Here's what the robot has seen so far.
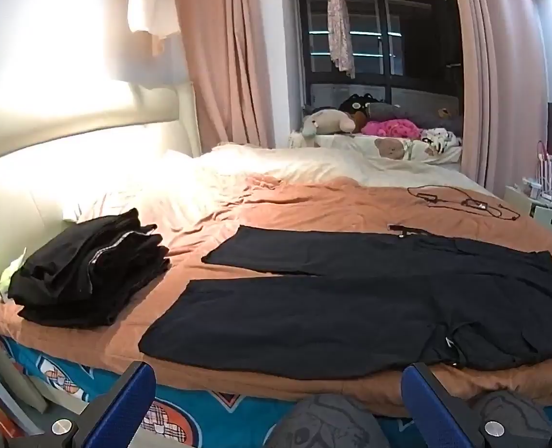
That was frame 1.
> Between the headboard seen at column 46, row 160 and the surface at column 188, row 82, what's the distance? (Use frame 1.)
About 1231 millimetres
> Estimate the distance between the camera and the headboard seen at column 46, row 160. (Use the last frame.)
About 836 millimetres
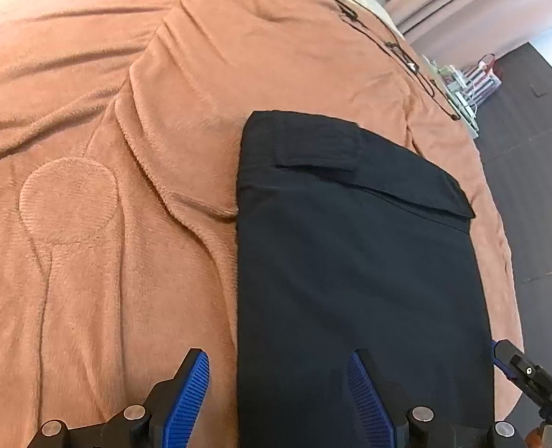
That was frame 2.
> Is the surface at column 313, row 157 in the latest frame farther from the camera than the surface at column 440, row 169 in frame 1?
No
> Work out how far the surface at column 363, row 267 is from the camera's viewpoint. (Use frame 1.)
About 585 millimetres
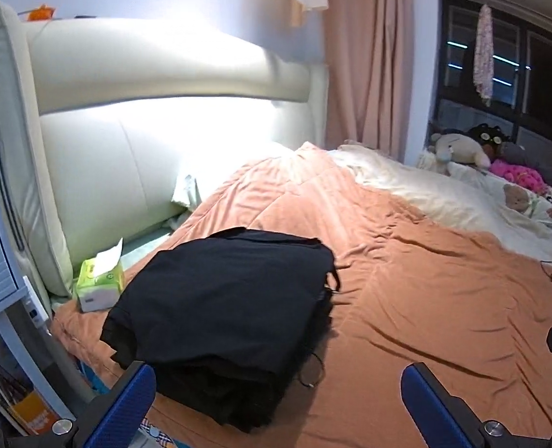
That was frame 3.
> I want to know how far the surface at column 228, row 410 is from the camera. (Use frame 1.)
About 396 millimetres
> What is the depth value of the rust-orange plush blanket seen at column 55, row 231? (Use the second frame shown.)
About 113 millimetres
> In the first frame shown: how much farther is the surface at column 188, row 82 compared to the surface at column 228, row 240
About 1035 millimetres
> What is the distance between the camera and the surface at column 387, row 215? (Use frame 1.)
About 871 millimetres
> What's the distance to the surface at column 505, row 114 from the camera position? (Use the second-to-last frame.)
About 1264 millimetres
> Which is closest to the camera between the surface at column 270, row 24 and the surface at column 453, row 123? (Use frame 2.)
The surface at column 270, row 24
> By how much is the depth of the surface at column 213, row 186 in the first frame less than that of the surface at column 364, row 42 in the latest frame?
217 millimetres
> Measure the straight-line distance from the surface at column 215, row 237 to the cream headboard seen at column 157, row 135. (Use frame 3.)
About 424 millimetres
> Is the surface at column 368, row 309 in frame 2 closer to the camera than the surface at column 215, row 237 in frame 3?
Yes
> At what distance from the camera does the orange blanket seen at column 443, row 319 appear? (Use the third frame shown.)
About 530 millimetres
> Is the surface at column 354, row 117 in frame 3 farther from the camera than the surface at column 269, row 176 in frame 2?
Yes
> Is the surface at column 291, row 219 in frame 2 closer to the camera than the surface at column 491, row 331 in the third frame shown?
Yes
